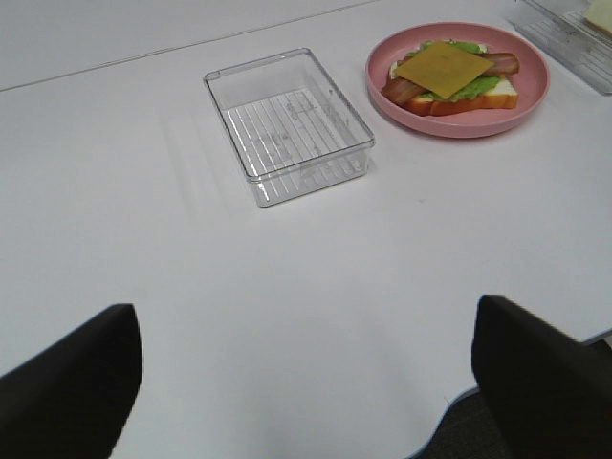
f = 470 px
(1) how much do we shift the wrist sideways to center the fingers on the pink plate located at (479,123)
Solution: 191 millimeters right.
(2) How far does the TCP still need to travel forward to reach the level of the pink plate located at (479,123)?
Solution: ~397 millimeters.
